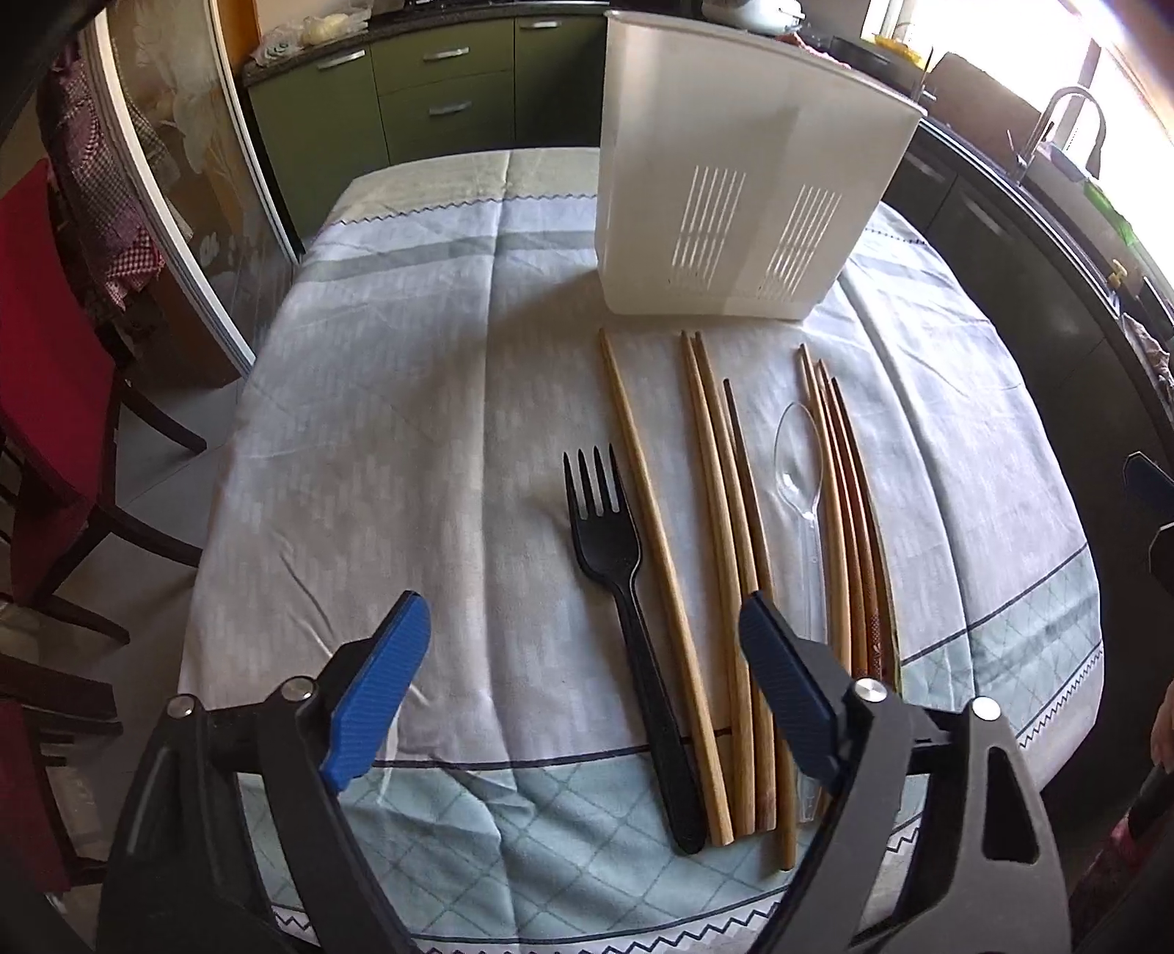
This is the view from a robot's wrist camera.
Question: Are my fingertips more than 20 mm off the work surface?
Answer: yep

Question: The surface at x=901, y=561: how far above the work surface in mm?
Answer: 0 mm

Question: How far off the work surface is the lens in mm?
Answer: 171 mm

